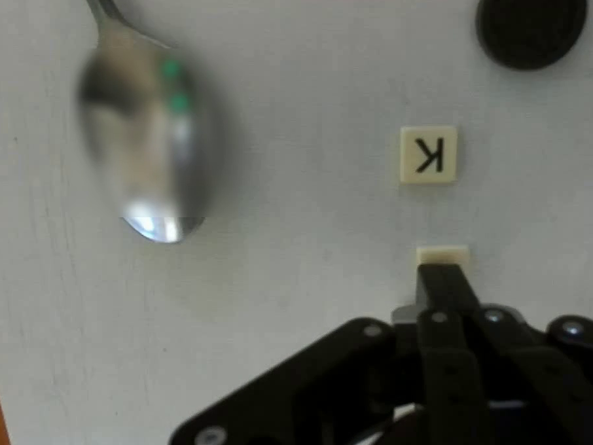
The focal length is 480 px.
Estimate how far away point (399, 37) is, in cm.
14.8
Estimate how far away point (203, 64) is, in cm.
15.1
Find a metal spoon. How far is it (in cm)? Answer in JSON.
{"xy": [144, 134], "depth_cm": 13.7}
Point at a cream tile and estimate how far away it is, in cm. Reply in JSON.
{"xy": [443, 253], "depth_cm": 17.4}
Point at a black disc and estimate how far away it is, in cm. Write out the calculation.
Pixel: (531, 27)
Opposite edges: (476, 34), (580, 34)
Apparent span = 580 - 476 = 104 px
Real span ≈ 3.0 cm
Depth = focal length * real span / apparent span = 480 * 3.0 / 104 = 13.8 cm
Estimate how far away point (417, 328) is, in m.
0.125
